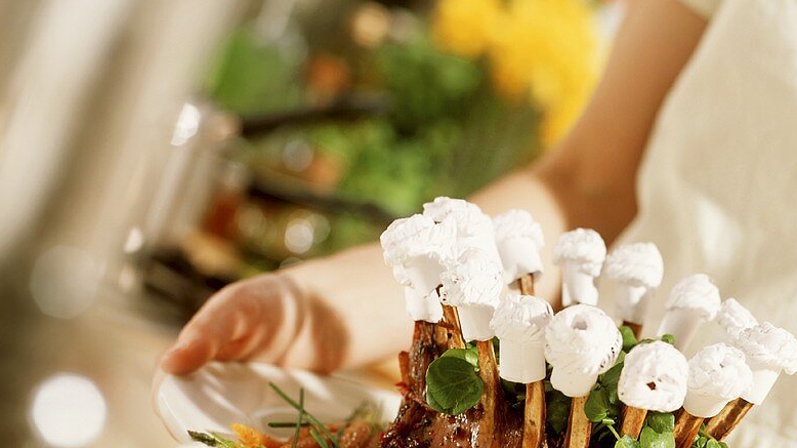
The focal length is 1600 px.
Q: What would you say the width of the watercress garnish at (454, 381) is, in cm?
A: 3 cm
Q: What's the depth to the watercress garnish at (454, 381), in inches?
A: About 33 in.
